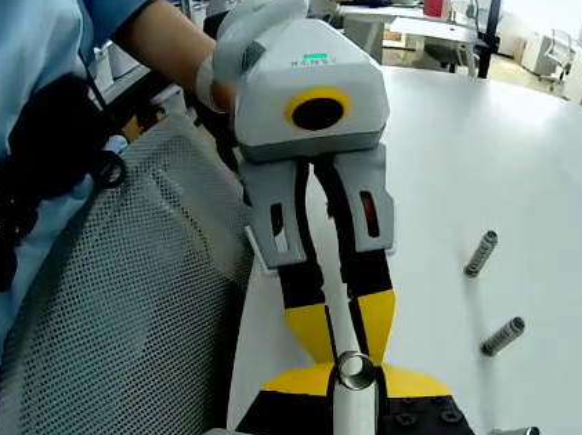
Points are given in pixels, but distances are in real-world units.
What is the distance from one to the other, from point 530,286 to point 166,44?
0.450 m

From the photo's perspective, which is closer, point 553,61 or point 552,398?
point 552,398

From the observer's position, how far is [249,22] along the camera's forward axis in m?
0.112

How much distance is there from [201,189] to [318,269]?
18.7cm

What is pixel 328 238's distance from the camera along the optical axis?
0.306m

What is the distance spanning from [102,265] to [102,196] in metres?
0.055

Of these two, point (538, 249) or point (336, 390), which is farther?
point (538, 249)

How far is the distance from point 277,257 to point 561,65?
4292mm

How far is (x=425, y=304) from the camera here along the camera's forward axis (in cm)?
23.8

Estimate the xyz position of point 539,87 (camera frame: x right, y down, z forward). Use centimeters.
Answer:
(300.3, -171.9, 241.6)

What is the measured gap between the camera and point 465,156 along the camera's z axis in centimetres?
38.0

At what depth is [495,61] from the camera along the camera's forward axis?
9.915 ft

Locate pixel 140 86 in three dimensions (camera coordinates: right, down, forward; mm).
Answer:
(-942, -773, 1476)

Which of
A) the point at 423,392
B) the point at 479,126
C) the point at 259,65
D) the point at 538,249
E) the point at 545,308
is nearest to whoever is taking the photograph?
the point at 423,392

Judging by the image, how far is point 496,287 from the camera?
23.3cm

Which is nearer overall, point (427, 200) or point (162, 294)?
point (162, 294)

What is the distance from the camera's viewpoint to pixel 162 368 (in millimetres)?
209

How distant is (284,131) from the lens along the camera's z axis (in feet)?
0.433

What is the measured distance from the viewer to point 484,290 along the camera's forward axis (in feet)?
0.767

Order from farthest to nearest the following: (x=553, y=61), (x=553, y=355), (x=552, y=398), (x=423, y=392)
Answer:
1. (x=553, y=61)
2. (x=553, y=355)
3. (x=552, y=398)
4. (x=423, y=392)

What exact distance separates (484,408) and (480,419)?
0.011m

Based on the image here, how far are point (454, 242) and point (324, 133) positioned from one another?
0.738ft

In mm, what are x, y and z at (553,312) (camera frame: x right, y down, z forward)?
(261, 99, 196)
